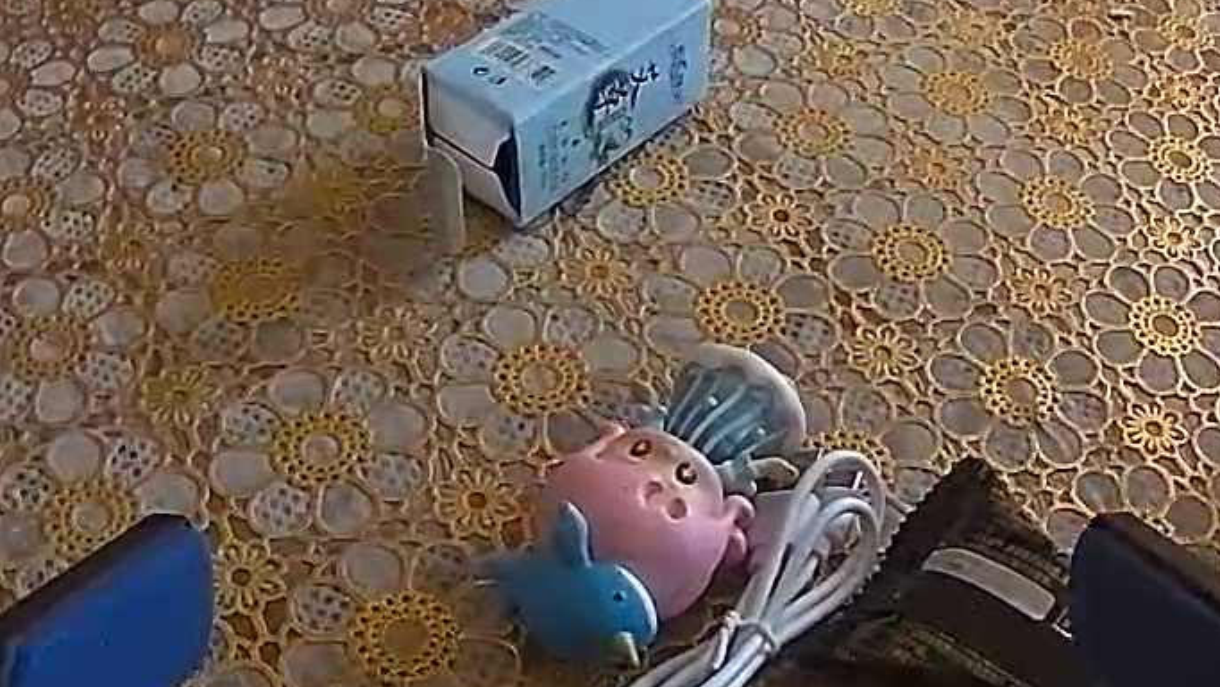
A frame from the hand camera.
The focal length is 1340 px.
Which side border of the image, right or left, has more space between it and the dark foil packet at column 970, row 591?
Answer: left
If the dark foil packet at column 970, row 591 is the target, which direction of camera turn would correct the aim, left or right?
Answer: right
